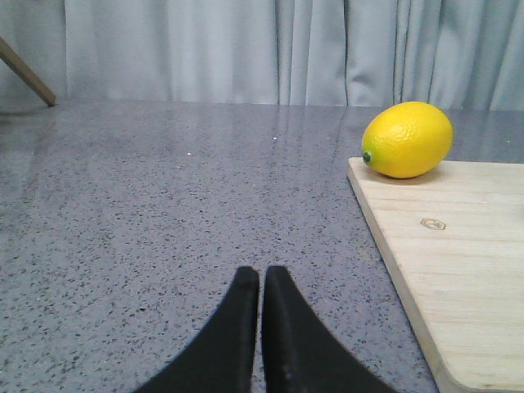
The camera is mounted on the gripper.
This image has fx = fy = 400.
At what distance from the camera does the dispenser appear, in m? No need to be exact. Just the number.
not in view
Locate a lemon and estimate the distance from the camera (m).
<408, 139>, 0.34 meters
